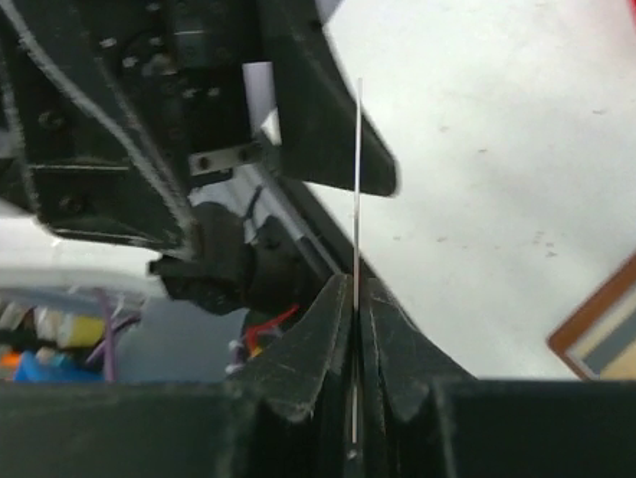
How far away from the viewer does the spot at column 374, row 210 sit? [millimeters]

538 mm.

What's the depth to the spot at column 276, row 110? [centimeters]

24.3 cm.

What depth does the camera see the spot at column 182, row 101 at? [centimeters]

23.4 cm.

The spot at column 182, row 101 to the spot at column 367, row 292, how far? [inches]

5.6 in.

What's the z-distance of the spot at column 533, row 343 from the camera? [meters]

0.377 m.

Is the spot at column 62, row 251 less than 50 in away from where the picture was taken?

Yes.

